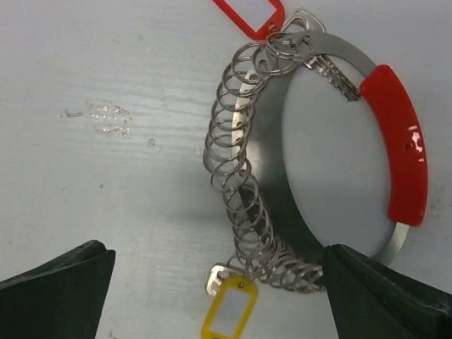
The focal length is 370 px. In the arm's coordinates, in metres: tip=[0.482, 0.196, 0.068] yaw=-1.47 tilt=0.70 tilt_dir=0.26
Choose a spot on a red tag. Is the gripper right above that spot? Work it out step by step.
Red tag: pixel (256, 16)
Going straight down, the gripper lands at: (229, 216)
Error right in the picture ≈ 0.013 m
Error up in the picture ≈ 0.101 m
Picture right, in the arm's axes = (cos(yaw), sin(yaw)) = (cos(-1.47), sin(-1.47)) = (0.101, -0.995)
Picture up, in the arm's axes = (-sin(yaw), cos(yaw)) = (0.995, 0.101)
Move = error right · picture right + error up · picture up = 0.013 · (0.101, -0.995) + 0.101 · (0.995, 0.101) = (0.102, -0.003) m
Target = tip + move = (0.482, 0.196) + (0.102, -0.003) = (0.584, 0.193) m
Length of the move = √(0.102² + (-0.003)²) = 0.102 m
Lined up (within 0.02 m)? 0.102 ≥ 0.02, so no
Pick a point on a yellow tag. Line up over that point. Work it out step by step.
Yellow tag: pixel (234, 302)
Going straight down, the gripper lands at: (229, 216)
Error right in the picture ≈ 0.003 m
Error up in the picture ≈ -0.051 m
Picture right, in the arm's axes = (cos(yaw), sin(yaw)) = (cos(-1.47), sin(-1.47)) = (0.101, -0.995)
Picture up, in the arm's axes = (-sin(yaw), cos(yaw)) = (0.995, 0.101)
Move = error right · picture right + error up · picture up = 0.003 · (0.101, -0.995) + (-0.051) · (0.995, 0.101) = (-0.050, -0.008) m
Target = tip + move = (0.482, 0.196) + (-0.050, -0.008) = (0.432, 0.188) m
Length of the move = √((-0.050)² + (-0.008)²) = 0.051 m
Already lined up (within 0.02 m)? 0.051 ≥ 0.02, so no
